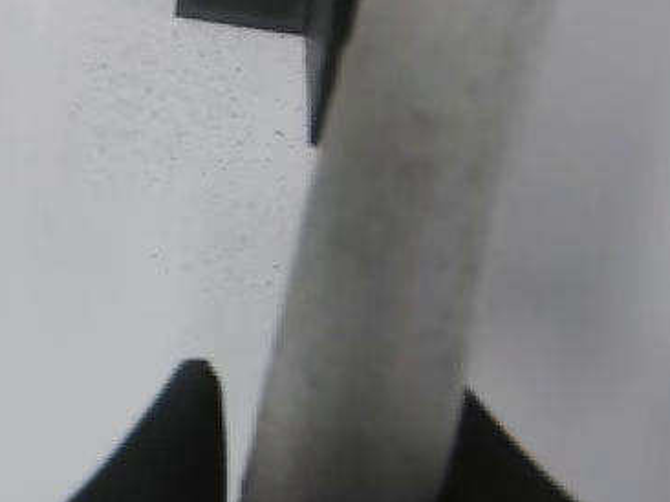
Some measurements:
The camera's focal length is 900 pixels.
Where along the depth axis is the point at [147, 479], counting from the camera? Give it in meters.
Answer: 0.087 m.
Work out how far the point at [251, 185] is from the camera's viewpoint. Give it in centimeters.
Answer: 22.0 cm.
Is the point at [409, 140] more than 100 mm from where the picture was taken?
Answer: No.
